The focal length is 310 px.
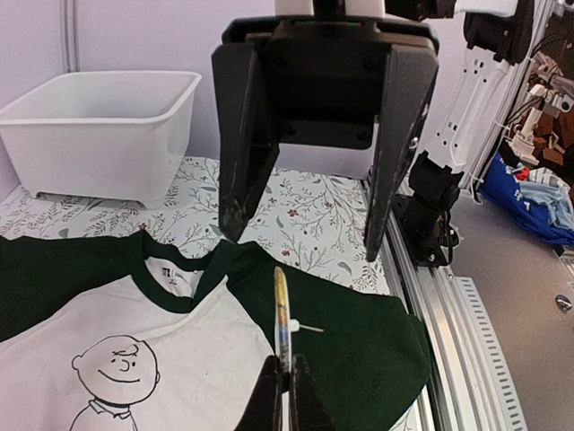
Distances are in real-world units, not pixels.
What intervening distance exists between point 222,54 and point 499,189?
0.785 meters

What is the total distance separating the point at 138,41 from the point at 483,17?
0.646 m

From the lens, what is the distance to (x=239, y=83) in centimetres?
11.2

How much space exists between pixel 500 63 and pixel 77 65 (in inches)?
32.96

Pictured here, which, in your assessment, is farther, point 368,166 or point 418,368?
point 368,166

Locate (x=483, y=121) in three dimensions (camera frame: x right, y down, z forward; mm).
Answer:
(485, -217, 616)

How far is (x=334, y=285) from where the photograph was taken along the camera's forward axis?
408 millimetres

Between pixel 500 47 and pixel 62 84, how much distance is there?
81.1cm

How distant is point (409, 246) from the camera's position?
493 mm

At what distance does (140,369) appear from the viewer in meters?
0.270

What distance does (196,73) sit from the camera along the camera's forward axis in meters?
0.560

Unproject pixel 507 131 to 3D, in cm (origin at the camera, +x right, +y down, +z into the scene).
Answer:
(55.1, -19.6, 60.2)

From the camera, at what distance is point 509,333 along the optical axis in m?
0.369

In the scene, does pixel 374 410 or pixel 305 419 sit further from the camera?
pixel 374 410

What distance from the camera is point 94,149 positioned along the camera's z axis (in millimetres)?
378

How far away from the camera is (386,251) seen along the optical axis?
48.5cm

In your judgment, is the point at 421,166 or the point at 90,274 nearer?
the point at 90,274
